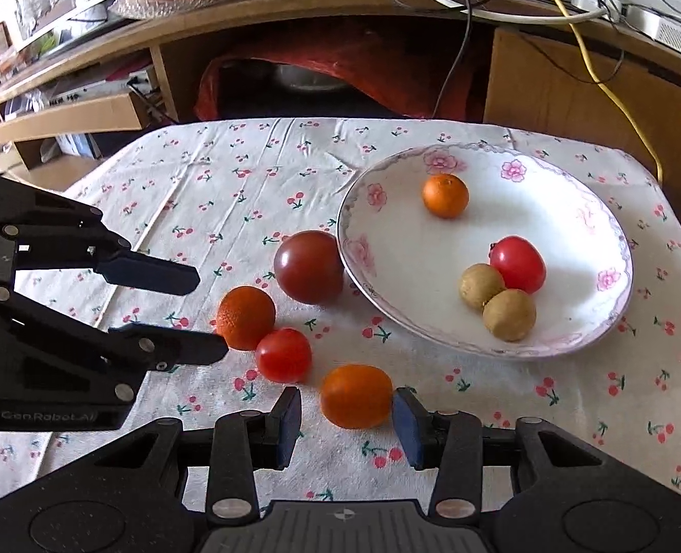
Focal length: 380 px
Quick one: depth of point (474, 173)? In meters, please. Its depth is about 0.270 meters.
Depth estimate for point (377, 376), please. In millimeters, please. Looks like 165 millimeters.
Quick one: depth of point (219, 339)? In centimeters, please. About 17.2 centimeters from the camera.
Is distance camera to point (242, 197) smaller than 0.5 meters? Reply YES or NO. YES.
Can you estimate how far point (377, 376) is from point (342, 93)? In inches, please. I'd say 16.3 inches.
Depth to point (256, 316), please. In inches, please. Point (256, 316) sits about 7.6 inches away.
